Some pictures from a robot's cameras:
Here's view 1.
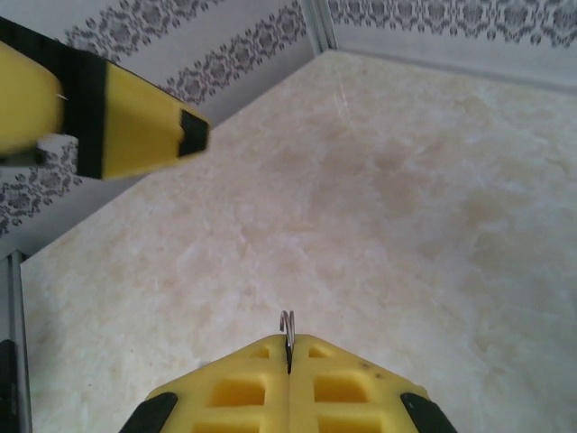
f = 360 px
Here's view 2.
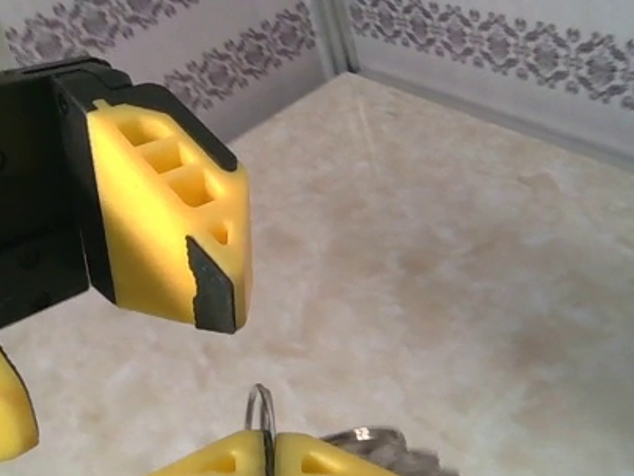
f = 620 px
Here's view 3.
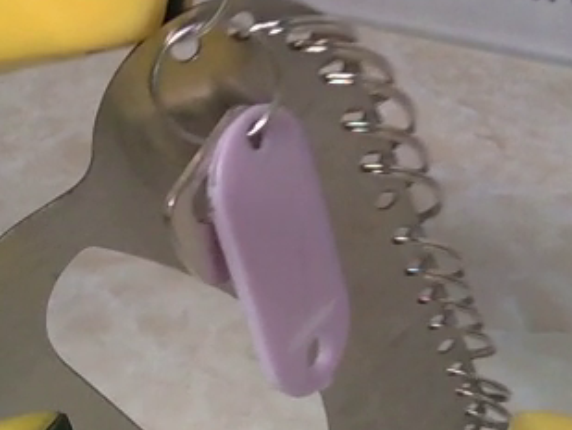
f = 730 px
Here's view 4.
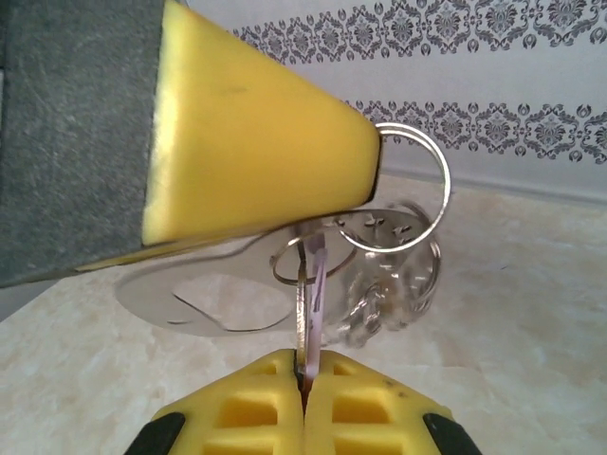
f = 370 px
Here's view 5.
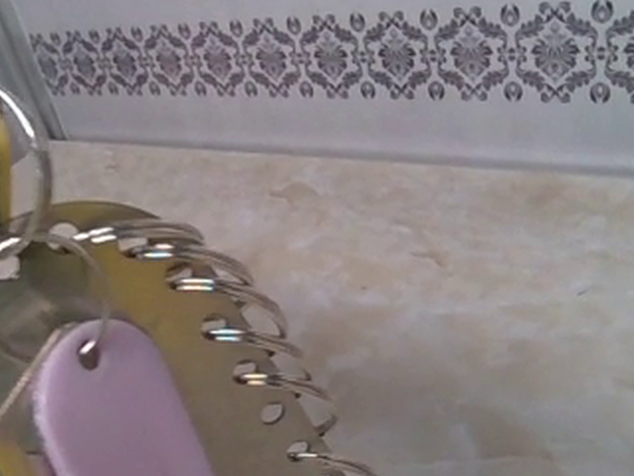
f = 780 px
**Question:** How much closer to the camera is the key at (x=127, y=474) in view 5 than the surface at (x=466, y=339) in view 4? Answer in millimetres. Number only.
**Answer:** 238

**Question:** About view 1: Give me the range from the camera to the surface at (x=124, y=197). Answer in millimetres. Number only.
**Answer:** 619

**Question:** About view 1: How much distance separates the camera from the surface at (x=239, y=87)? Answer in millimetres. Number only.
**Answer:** 723

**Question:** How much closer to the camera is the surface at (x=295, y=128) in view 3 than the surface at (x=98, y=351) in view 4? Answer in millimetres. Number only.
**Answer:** 364

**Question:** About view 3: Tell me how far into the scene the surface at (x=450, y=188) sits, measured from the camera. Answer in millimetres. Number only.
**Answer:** 488

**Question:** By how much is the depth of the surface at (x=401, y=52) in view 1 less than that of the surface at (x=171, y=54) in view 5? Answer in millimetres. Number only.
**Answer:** 119

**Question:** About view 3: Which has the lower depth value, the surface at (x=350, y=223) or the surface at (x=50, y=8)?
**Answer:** surface at (x=50, y=8)

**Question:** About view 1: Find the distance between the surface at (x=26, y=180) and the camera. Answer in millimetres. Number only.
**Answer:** 580

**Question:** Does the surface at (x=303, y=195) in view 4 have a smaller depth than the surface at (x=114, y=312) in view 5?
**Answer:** yes

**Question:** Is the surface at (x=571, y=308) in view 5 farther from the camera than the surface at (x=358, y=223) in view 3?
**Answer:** yes

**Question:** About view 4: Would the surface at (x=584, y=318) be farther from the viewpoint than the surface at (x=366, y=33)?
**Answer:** no

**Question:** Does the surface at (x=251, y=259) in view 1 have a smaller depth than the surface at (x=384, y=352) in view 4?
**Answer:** no

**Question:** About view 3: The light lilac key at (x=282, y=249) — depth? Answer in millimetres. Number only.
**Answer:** 111

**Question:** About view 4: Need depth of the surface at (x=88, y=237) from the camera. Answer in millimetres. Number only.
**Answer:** 57

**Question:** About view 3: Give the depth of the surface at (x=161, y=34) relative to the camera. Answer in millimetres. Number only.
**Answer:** 97

